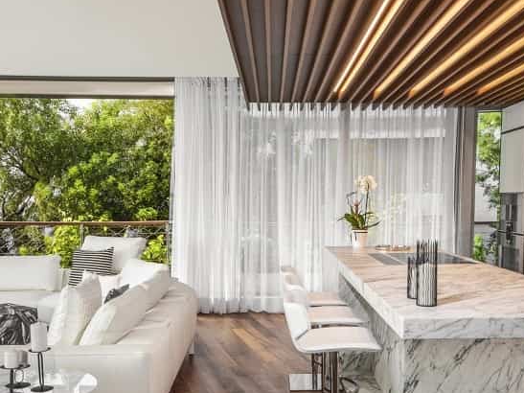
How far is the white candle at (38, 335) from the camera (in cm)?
255.5
